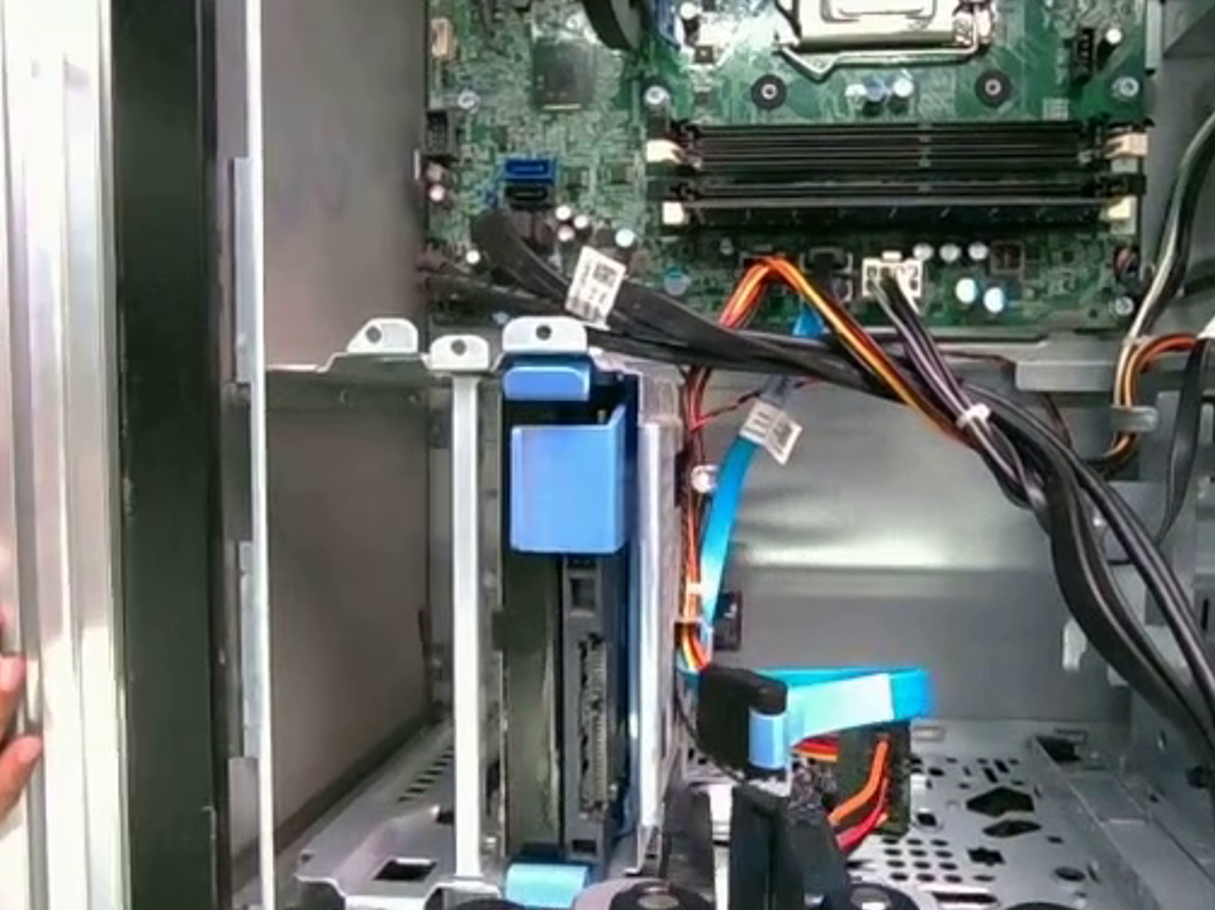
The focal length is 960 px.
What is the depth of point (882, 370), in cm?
27.2
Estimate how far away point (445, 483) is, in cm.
35.5
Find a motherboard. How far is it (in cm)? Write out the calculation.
Position in the image: (858, 73)
Endpoints: (429, 94), (1146, 102)
Size in pixels = sqrt((1146 - 429)^2 + (102 - 94)^2) = 717 px
Real size ≈ 24.3 cm
Distance from the camera = focal length * real size / size in pixels = 960 * 24.3 / 717 = 32.5 cm
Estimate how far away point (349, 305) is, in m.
0.276
